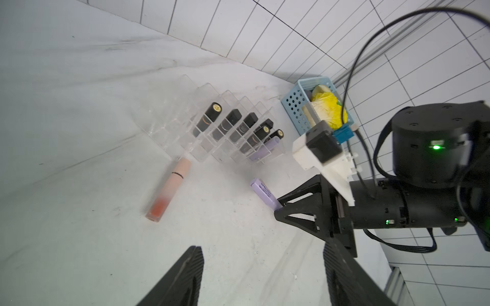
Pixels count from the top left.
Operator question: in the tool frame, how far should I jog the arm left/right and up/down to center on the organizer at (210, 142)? 82 mm left / 42 mm down.
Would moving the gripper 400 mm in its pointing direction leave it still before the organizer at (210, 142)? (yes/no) No.
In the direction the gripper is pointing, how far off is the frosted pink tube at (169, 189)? 134 mm.
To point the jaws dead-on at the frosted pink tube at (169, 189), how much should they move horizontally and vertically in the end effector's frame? 120 mm left / 65 mm down.
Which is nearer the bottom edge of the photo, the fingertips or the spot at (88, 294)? The spot at (88, 294).
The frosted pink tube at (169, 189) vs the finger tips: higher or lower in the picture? Higher.
